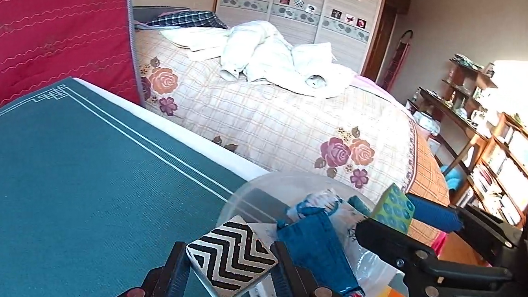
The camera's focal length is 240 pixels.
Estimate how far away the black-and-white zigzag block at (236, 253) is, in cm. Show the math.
Actual size ~ 3.3 cm
Edge pixels: (200, 279), (259, 239)
Size in the image = sqrt((259 - 200)**2 + (279 - 239)**2) = 71 px
Depth = focal length * actual size / size in the image = 240 * 3.3 / 71 = 11.2 cm
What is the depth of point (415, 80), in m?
2.254
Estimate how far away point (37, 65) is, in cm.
40.7
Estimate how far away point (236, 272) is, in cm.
10.1
